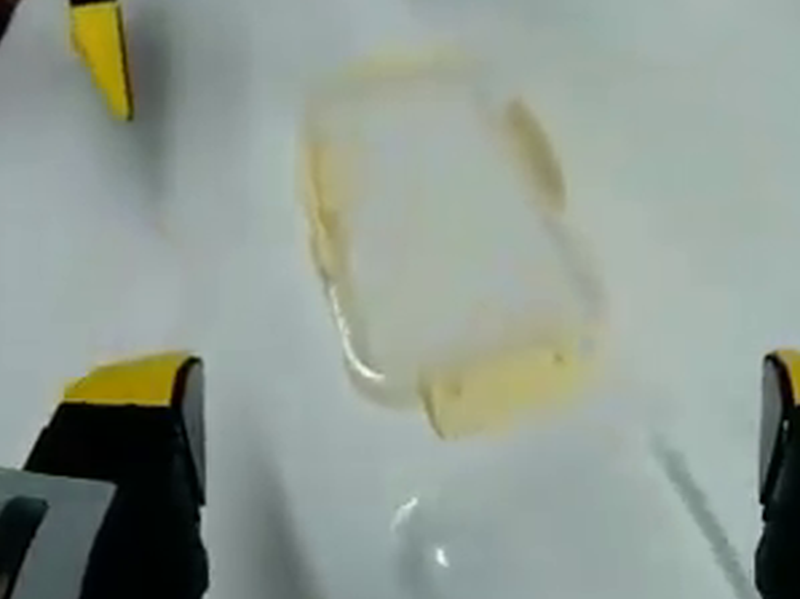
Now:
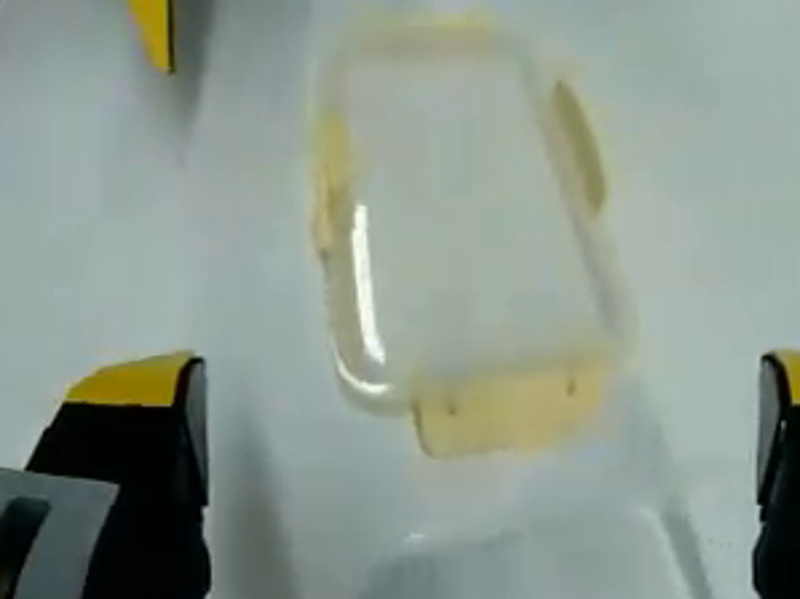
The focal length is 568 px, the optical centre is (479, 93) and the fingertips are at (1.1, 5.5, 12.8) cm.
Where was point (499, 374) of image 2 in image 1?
[494, 356]
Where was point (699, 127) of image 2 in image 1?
[648, 128]
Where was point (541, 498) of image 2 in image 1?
[545, 457]
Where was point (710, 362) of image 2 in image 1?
[687, 328]
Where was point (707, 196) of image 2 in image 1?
[663, 188]
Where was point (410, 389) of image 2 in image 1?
[419, 377]
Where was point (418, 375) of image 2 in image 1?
[424, 366]
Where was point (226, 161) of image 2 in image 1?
[215, 204]
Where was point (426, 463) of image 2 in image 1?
[440, 443]
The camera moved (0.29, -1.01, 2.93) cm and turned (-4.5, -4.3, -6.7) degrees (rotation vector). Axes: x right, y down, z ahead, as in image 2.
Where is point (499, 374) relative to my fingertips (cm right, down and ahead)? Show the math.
Match in image 1: (494, 356)
Lens distortion: noticeable, but triangulation still works here
With the camera's turn undone = (494, 356) rotated by (4.5, 4.3, 6.7) degrees = (508, 307)
Disparity in y = 307 − 374 = -67 px
Pixels from centre = 307 − 93 = 214 px
Depth = (focal length × move down − pixels from centre × move ahead) ÷ disparity = (568 × (-1.01) − 214 × 2.93) ÷ (-67) = (-573.68 − 627.02) ÷ (-67) = -1200.7 ÷ (-67) = 17.9 cm
Right of the camera ≈ 0.7 cm
Down from the camera ≈ 9.7 cm
From the fingertips = (right, down, depth) − fingertips = (0.7, 9.7, 17.9) − (1.1, 5.5, 12.8) = (-0.4, 4.2, 5.1) cm
Would the fingertips close on that exact spot? no
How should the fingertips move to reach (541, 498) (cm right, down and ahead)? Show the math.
Match in image 1: (545, 457)
Lens distortion: too large to triangulate
Depth by eye ≈ 15.1 cm
Right of the camera ≈ 2.1 cm
Down from the camera ≈ 13.3 cm
From the fingertips = (right, down, depth) − fingertips = (2.1, 13.3, 15.1) − (1.1, 5.5, 12.8) = (1.0, 7.8, 2.3) cm
Would the fingertips close on that exact spot? no
